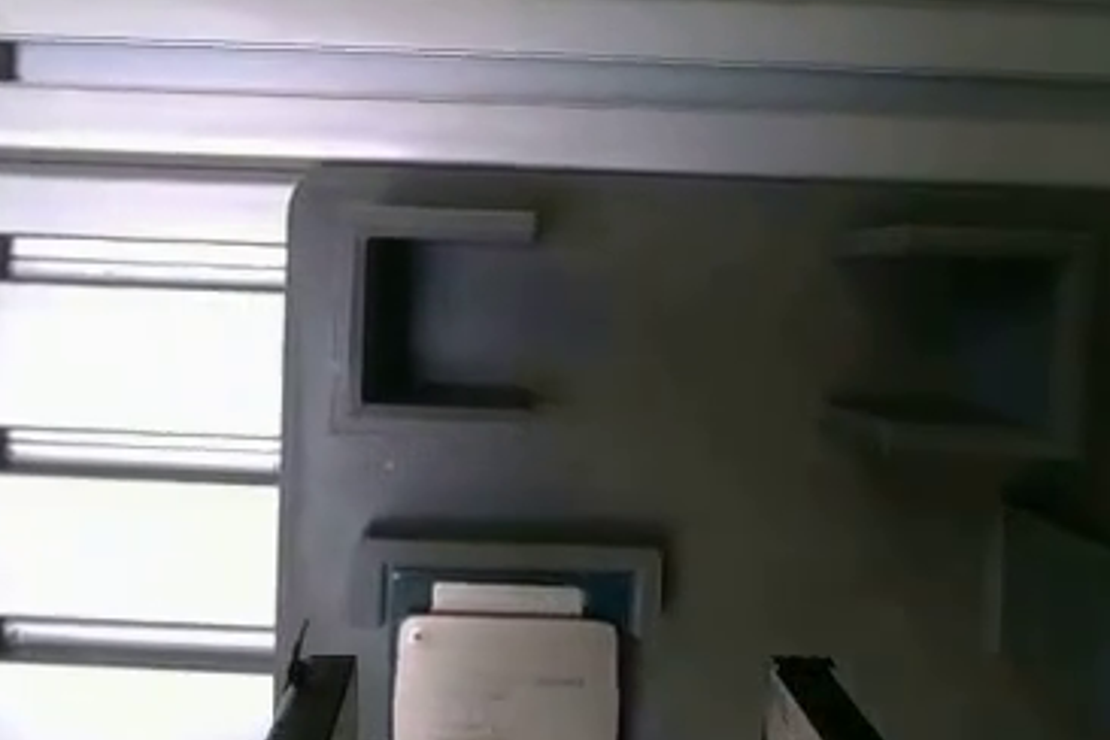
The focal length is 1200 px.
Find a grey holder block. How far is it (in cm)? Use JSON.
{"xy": [975, 368], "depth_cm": 23.3}
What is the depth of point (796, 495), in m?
0.238
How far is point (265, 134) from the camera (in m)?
0.242
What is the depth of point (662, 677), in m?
0.240
